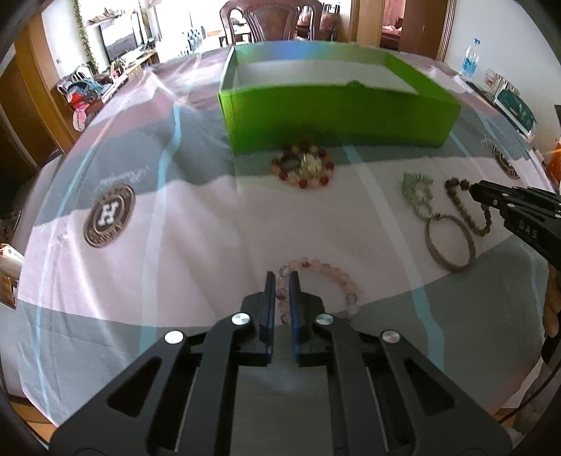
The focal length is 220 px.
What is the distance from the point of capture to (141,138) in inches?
9.92

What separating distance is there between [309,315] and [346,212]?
11.0 centimetres

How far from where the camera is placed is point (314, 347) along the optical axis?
68 mm

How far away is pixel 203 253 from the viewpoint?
6.20 inches

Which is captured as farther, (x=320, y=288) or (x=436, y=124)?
(x=436, y=124)

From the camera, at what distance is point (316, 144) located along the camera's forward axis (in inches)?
8.42

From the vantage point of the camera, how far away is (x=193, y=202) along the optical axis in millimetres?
181

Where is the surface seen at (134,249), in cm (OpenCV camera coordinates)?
(-13.1, 2.4, 16.1)

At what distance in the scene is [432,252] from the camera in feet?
0.49

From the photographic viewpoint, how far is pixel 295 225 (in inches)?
6.63

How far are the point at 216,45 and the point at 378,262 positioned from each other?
493.9 cm

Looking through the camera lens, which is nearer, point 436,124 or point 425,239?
point 425,239

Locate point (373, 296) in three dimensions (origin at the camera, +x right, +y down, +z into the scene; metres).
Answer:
(0.065, 0.052, 0.137)

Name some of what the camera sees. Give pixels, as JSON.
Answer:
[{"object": "pink bead bracelet", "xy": [338, 277]}]

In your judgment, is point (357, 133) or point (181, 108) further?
point (181, 108)

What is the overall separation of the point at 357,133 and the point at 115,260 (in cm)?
27.2

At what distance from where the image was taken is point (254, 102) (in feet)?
0.54

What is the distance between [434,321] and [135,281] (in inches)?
9.49
